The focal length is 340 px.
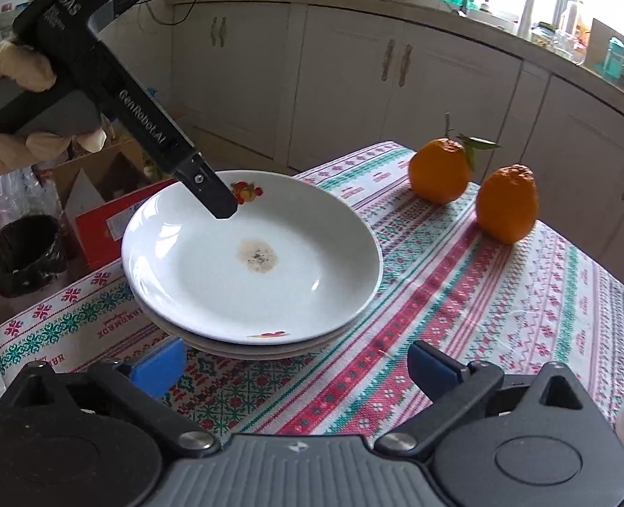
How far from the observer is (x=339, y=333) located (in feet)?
0.645

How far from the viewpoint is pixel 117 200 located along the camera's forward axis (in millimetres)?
674

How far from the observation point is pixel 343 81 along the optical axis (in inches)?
43.07

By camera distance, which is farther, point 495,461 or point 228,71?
point 228,71

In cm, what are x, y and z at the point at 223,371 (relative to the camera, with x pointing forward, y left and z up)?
(20.6, 5.6, -7.5)

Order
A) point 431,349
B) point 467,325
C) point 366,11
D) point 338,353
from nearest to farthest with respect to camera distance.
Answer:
point 431,349 → point 338,353 → point 467,325 → point 366,11

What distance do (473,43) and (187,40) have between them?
1339mm

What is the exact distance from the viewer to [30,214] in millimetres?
798

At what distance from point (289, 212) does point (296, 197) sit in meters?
0.015

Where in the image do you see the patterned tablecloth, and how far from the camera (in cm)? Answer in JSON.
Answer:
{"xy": [518, 296], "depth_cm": 30.9}

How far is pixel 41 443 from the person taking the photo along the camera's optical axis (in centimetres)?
4.2

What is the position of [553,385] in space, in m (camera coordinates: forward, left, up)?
(0.075, -0.069, -0.037)

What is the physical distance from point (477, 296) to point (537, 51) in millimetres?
822

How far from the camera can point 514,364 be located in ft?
0.795

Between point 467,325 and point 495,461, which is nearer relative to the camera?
point 495,461

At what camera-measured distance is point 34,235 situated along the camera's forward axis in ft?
2.381

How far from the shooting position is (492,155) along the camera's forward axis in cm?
91.5

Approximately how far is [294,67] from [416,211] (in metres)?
1.036
